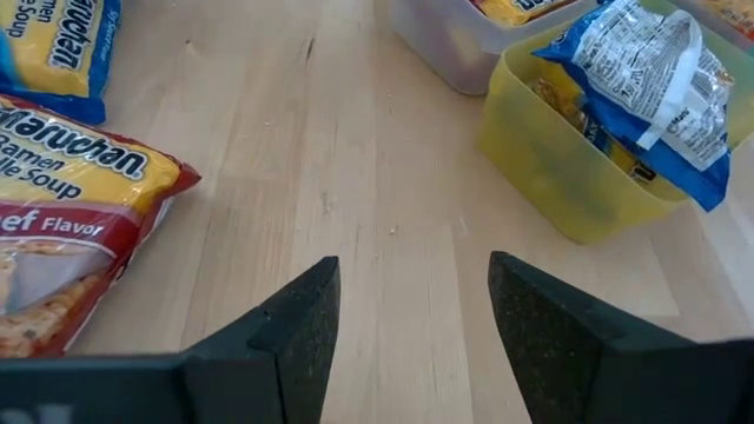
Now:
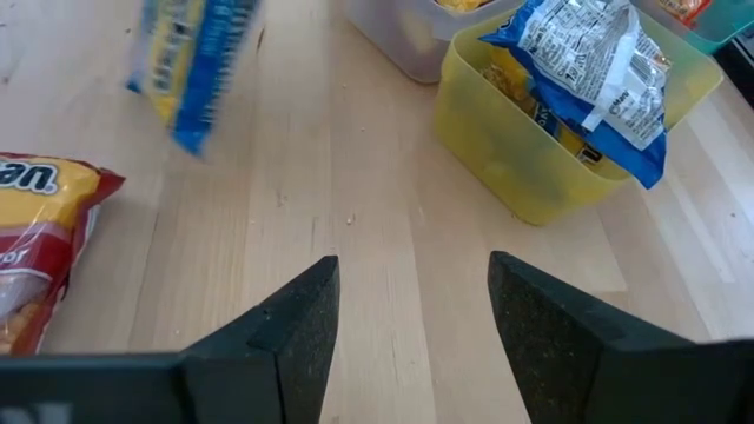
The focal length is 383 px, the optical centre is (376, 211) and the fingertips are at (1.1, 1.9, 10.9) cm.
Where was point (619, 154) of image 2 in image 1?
[676, 175]
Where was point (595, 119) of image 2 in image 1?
[651, 137]
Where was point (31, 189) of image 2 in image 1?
[122, 172]
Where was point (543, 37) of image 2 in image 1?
[598, 52]
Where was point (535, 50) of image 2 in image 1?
[589, 65]
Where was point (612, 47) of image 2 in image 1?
[671, 63]
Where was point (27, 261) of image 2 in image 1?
[99, 237]
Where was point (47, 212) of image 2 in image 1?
[128, 196]
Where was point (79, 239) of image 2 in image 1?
[148, 226]
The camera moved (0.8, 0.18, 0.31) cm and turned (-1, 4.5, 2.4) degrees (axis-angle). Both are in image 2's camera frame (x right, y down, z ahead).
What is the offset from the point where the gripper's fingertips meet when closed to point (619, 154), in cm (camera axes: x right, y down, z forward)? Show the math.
In image 1: (676, 175)
Lens distortion: small, but the shift is too small to rely on once the turn is undone
Depth by eye ≈ 19.6 cm
Right of the camera ≈ 12.6 cm
Down from the camera ≈ -2.9 cm
Offset = (right, down, depth) − fingertips = (12.6, -2.9, 19.6) − (1.1, 1.9, 10.9) = (11.5, -4.8, 8.7) cm
Between the fingers? no
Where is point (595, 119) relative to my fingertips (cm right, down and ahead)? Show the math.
In image 1: (651, 137)
Lens distortion: small, but the shift is too small to rely on once the turn is undone
Depth by eye ≈ 19.7 cm
Right of the camera ≈ 11.4 cm
Down from the camera ≈ -4.8 cm
Offset = (right, down, depth) − fingertips = (11.4, -4.8, 19.7) − (1.1, 1.9, 10.9) = (10.3, -6.7, 8.8) cm
Between the fingers? no
